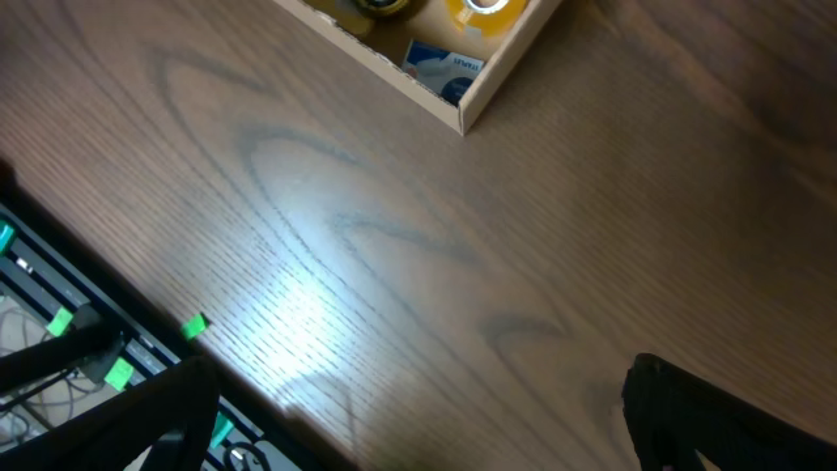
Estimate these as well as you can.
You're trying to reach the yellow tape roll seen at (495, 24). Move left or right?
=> right
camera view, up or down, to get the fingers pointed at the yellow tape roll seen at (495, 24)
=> up
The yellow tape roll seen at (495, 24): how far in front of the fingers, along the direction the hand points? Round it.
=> ~0.24 m
